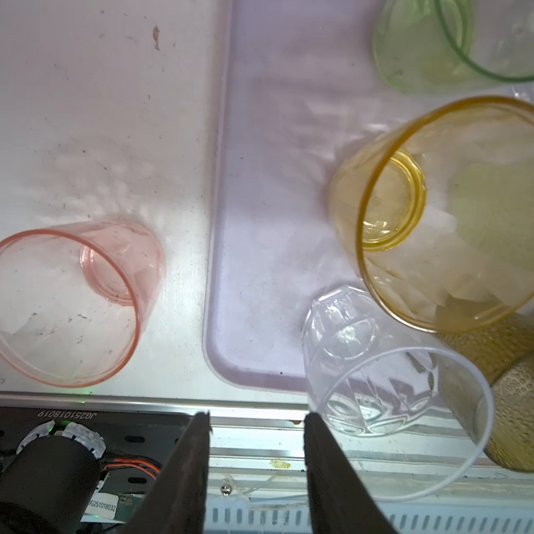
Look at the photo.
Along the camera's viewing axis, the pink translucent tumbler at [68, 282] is two hundred ten millimetres out.
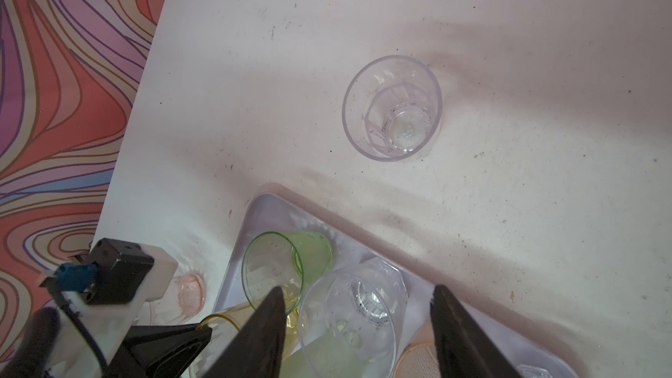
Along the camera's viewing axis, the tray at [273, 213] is three hundred fifty millimetres out.
